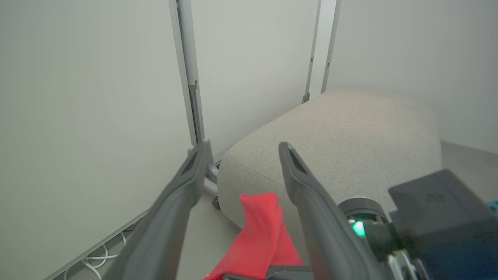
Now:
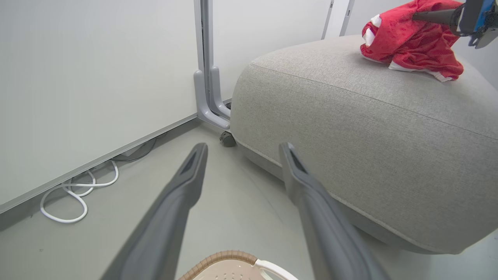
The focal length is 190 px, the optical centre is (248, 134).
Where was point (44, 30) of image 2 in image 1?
[70, 154]
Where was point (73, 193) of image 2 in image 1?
[90, 266]
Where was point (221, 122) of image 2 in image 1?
[213, 187]
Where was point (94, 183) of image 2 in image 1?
[106, 255]
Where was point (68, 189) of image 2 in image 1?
[86, 262]
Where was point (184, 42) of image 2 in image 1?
[178, 130]
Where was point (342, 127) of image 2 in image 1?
[293, 220]
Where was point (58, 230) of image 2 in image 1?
out of view
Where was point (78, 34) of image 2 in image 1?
[95, 149]
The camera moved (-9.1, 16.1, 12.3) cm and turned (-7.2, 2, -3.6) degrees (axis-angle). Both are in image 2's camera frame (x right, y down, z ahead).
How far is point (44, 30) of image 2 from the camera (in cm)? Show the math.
In image 1: (70, 154)
Lens distortion: too large to triangulate
Depth ≈ 33.2 cm
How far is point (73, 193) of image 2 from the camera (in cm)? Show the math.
In image 1: (90, 266)
Lens distortion: too large to triangulate
Depth ≈ 49.1 cm
